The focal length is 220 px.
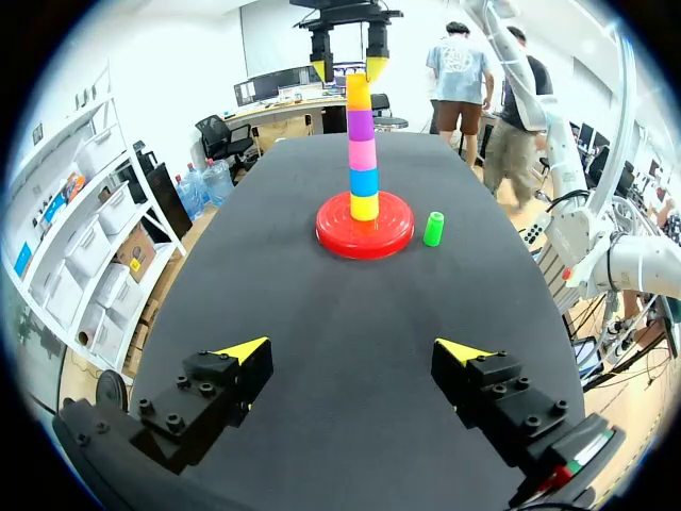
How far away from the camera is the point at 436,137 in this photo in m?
0.774

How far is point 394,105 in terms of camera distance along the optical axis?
238.4cm

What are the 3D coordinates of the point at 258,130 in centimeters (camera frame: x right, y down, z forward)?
(-86.7, -120.8, 170.5)

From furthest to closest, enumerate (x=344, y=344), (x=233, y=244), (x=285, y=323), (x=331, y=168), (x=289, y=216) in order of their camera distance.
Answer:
(x=331, y=168) → (x=289, y=216) → (x=233, y=244) → (x=285, y=323) → (x=344, y=344)

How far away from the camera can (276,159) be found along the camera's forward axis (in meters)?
0.664

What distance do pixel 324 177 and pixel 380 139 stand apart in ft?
1.127

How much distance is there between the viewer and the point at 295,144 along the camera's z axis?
2.519 feet

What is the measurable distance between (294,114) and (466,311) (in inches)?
116.24

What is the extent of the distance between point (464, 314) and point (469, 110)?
1853 mm

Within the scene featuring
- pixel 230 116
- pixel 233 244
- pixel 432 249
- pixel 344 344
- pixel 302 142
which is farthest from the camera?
pixel 230 116

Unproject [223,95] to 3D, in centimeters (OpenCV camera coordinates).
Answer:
(-177.7, -230.4, 211.4)

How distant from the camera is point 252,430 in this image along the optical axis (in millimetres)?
175

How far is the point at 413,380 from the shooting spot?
0.214 m

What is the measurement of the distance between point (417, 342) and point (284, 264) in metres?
0.226

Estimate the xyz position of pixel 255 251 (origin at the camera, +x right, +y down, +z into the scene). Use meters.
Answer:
(-0.166, -0.015, 0.366)

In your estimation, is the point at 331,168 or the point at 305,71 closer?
the point at 331,168

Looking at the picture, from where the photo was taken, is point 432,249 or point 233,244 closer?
point 432,249

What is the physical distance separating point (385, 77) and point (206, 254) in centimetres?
298.0

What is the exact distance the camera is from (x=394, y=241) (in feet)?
1.099

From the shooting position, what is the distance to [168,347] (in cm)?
23.5

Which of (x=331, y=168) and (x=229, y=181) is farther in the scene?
(x=229, y=181)

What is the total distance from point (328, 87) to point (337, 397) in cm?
332.3

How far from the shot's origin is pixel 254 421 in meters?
0.183
